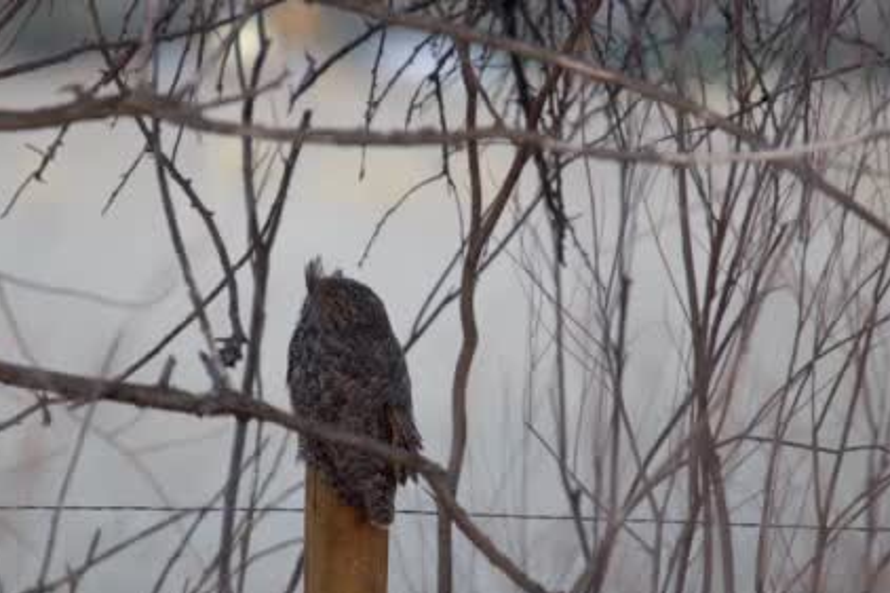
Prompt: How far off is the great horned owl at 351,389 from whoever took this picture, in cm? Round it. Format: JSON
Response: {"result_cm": 419}

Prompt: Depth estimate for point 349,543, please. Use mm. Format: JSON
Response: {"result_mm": 4201}

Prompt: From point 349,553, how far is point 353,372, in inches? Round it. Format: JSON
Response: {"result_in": 13}

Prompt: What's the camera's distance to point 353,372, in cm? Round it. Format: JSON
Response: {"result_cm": 420}

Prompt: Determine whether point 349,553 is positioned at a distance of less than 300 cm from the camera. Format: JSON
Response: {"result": false}

